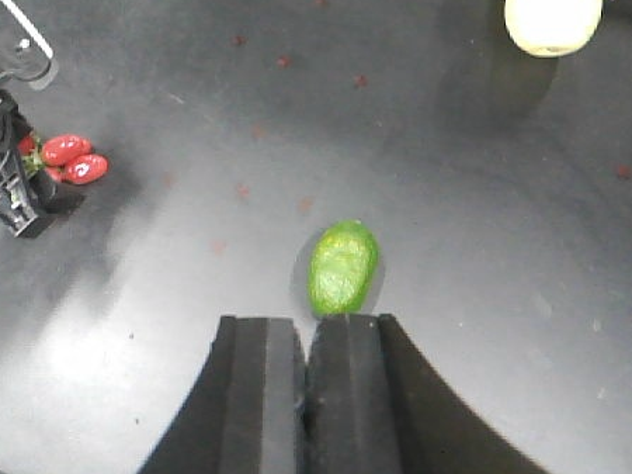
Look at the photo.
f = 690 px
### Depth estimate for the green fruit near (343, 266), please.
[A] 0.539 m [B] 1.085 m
[A] 0.539 m

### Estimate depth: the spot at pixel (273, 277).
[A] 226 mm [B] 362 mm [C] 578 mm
[C] 578 mm

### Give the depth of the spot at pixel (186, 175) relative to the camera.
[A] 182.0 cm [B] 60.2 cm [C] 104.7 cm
[B] 60.2 cm

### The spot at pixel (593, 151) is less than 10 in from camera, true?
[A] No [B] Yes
[A] No

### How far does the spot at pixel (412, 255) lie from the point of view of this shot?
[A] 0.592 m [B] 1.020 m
[A] 0.592 m

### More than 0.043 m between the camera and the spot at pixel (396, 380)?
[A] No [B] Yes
[B] Yes

